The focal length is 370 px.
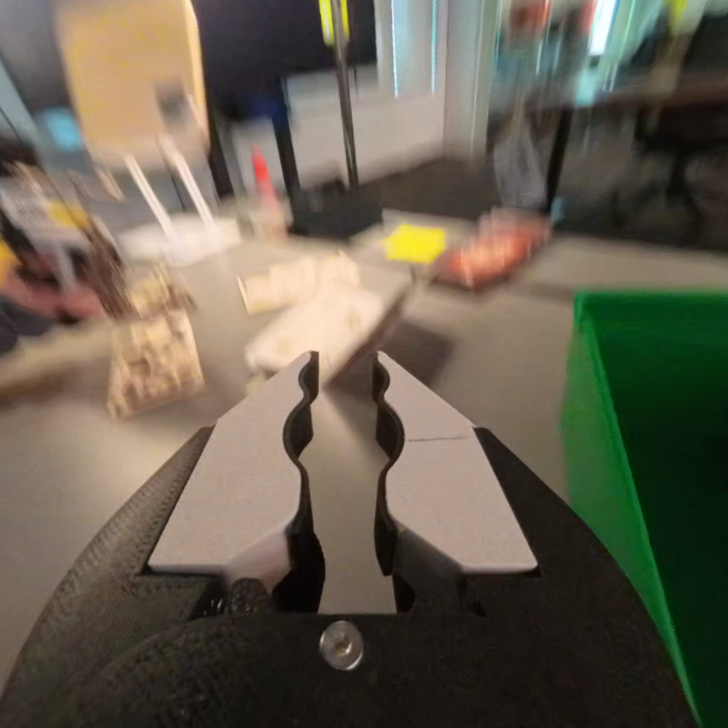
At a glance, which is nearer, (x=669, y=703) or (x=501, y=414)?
(x=669, y=703)

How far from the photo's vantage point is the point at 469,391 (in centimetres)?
32.4

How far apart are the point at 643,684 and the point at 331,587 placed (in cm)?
18.3

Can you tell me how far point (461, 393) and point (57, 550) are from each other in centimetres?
32.0

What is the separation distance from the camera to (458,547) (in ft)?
0.21

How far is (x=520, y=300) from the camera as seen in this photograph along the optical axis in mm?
441

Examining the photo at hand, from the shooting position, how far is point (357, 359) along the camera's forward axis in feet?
1.24

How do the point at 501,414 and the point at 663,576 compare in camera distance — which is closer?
the point at 663,576

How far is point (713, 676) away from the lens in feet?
0.53

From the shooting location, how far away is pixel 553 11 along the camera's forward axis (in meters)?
5.22

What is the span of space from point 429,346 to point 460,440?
0.30 meters

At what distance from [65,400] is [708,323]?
1.741 feet

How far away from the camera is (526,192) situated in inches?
88.28

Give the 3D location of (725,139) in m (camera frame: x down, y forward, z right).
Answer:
(-1.141, 2.097, 1.863)

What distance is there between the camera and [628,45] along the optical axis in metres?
5.13

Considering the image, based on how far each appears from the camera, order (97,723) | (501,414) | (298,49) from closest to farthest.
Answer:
(97,723) → (501,414) → (298,49)

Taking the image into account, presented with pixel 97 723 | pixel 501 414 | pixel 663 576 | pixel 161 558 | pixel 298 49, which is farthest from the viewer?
pixel 298 49

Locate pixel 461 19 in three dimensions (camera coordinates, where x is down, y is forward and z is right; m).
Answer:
(-3.786, 4.450, 1.063)

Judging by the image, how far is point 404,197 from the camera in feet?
11.67

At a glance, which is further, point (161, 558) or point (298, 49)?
point (298, 49)

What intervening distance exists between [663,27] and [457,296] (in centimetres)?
645.8

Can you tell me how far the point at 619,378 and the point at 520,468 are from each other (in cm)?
21.7

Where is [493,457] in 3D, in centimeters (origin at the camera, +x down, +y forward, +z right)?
(2.2, 8.6, 3.0)
